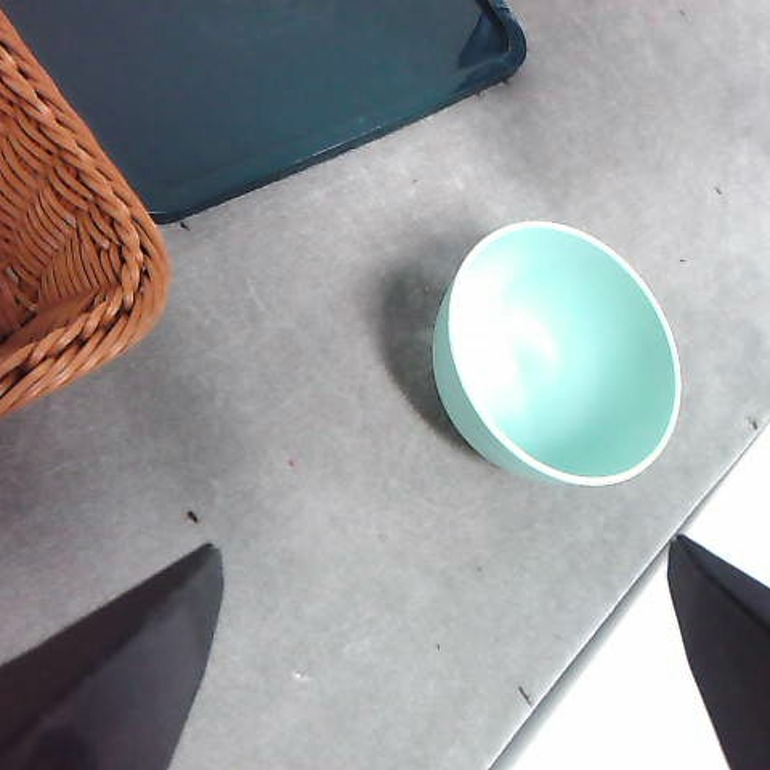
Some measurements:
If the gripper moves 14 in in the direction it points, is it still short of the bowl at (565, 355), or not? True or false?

False.

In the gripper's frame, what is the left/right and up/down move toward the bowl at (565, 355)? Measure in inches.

2.3 in right and 1.8 in down.

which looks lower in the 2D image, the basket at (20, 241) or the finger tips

The finger tips.

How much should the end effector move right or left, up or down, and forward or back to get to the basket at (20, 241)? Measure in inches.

5.9 in left, 1.1 in up and 6.0 in forward.

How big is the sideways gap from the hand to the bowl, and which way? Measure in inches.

2.3 in right.

